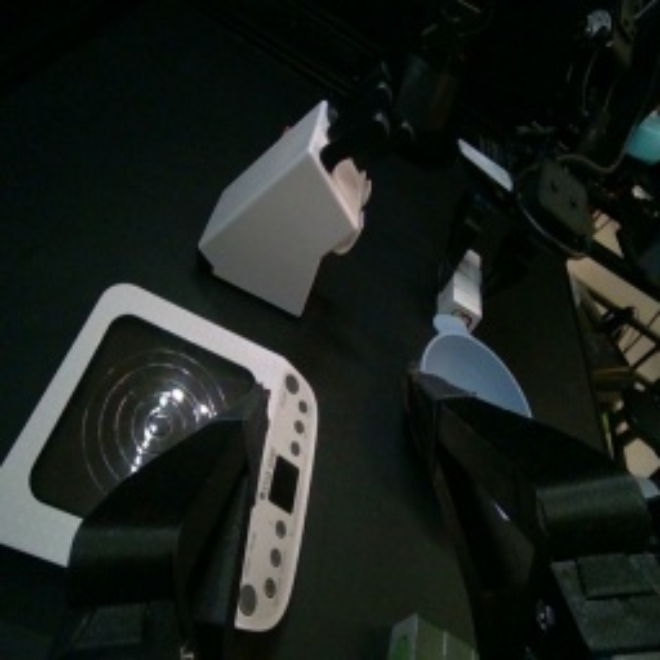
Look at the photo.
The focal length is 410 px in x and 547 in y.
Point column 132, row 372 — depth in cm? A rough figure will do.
29 centimeters
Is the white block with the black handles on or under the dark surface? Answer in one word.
On
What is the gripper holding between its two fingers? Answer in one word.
Nothing
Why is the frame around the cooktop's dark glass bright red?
The frame around the cooktop's glass is white, not red.
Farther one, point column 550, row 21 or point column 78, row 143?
Point column 550, row 21
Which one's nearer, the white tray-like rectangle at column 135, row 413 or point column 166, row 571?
Point column 166, row 571
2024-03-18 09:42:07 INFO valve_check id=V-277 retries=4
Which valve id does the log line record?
Valve id V-277
